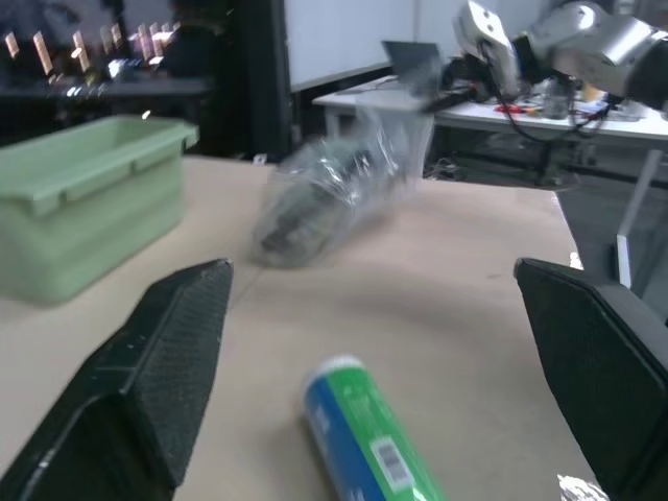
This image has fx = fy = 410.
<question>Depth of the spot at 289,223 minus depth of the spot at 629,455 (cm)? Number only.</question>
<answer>41.0</answer>
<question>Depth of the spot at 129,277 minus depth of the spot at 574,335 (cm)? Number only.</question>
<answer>41.0</answer>
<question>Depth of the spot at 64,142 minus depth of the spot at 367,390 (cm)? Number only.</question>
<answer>24.7</answer>
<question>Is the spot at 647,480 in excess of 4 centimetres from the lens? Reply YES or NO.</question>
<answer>YES</answer>
